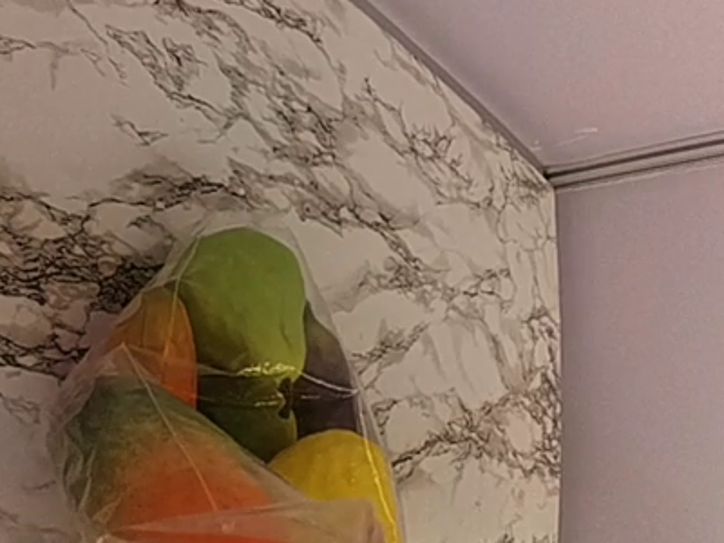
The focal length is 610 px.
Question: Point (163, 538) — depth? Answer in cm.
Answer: Estimated at 17.9 centimetres.

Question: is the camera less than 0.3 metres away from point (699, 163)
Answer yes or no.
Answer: no

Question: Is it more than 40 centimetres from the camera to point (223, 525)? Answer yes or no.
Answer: no

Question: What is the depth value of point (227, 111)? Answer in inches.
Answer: Point (227, 111) sits about 15.1 inches away.

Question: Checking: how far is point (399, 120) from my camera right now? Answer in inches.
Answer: Looks like 21.9 inches.

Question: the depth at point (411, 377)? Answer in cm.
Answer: Maybe 51.7 centimetres.

